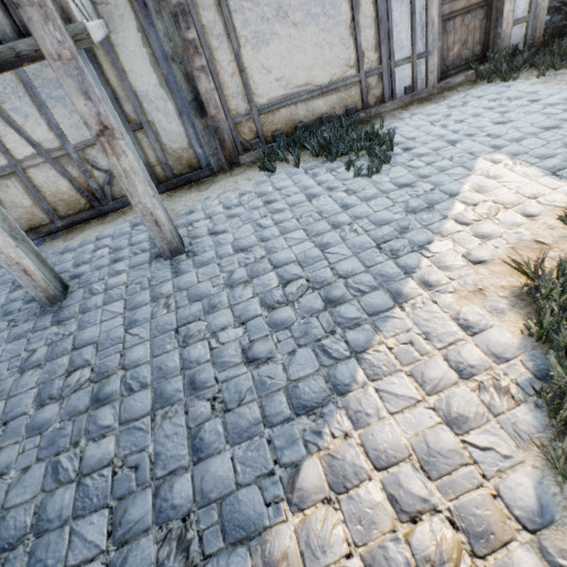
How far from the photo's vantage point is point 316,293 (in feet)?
10.4

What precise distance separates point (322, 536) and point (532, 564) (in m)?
0.93

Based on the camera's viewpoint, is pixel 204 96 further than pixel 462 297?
Yes

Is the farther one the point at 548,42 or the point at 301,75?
the point at 548,42

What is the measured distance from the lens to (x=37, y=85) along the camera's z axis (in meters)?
4.31

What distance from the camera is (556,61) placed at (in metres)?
5.27

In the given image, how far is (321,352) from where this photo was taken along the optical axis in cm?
273

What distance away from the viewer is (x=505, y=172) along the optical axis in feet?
12.4

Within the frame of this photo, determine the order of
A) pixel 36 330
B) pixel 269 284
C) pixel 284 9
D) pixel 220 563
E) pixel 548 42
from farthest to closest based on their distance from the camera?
pixel 548 42
pixel 284 9
pixel 36 330
pixel 269 284
pixel 220 563

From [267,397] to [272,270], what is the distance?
1.34 m

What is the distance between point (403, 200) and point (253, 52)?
2.98 meters

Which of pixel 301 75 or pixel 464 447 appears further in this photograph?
pixel 301 75

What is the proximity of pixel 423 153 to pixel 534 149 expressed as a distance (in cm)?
120

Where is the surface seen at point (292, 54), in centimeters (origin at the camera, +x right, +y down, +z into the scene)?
(12, -326, 492)

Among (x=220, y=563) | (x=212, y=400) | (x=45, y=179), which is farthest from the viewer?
(x=45, y=179)

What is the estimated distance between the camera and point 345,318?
2.90 metres

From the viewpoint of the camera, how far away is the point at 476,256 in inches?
119

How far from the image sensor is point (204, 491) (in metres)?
2.24

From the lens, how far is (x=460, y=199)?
11.9ft

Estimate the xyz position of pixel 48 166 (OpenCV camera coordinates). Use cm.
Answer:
(-318, -160, 488)

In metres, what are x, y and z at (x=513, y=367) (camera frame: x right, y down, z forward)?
(1.44, 0.52, 2.28)

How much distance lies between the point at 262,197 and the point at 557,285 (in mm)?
3329

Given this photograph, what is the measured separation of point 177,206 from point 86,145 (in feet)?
4.66
